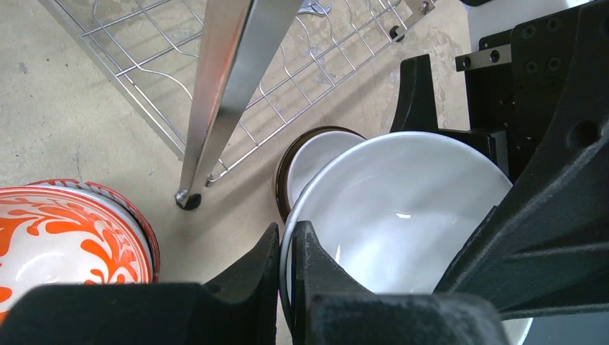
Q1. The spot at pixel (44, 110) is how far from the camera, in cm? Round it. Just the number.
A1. 27

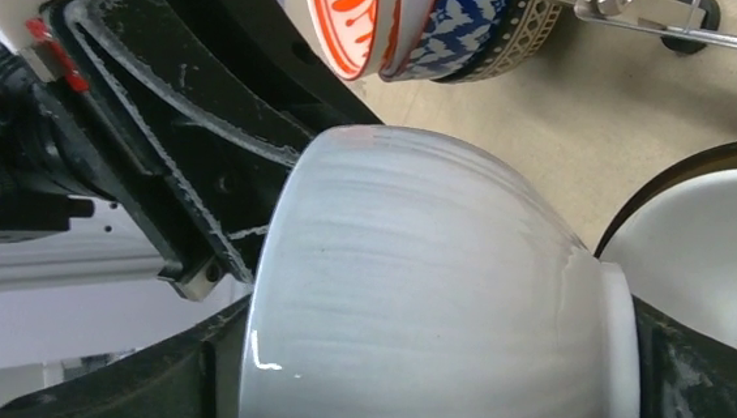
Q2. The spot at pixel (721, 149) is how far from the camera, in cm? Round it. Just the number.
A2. 14

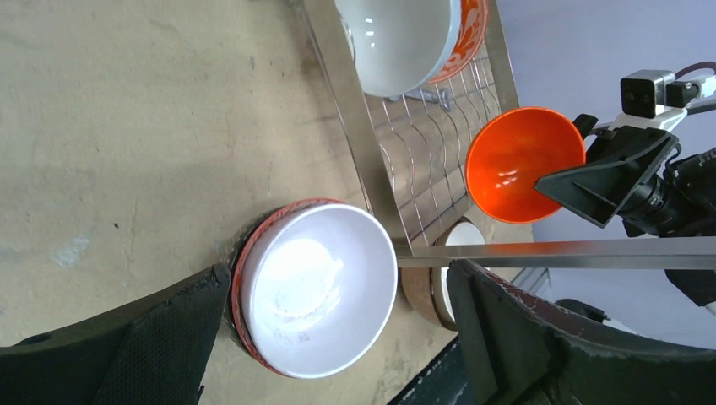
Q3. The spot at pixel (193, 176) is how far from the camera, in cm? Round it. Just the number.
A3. 26

